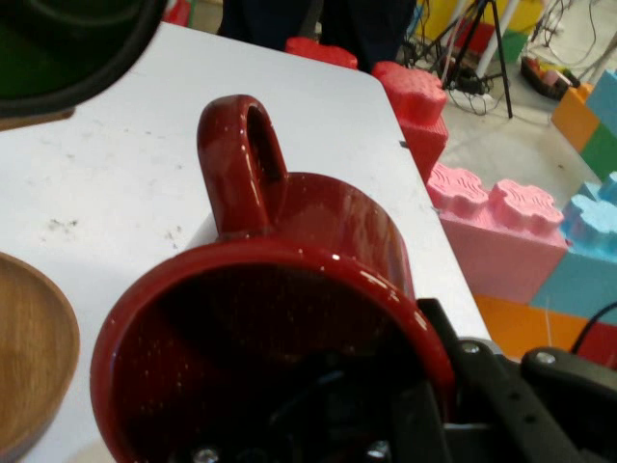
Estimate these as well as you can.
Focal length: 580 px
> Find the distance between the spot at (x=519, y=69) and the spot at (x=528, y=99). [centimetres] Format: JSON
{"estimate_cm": 52.5}
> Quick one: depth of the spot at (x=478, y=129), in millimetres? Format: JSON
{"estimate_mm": 2543}
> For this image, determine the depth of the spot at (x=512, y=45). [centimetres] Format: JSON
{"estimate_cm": 343.9}
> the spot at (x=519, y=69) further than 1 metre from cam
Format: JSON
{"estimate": true}
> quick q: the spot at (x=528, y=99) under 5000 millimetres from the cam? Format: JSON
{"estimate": true}
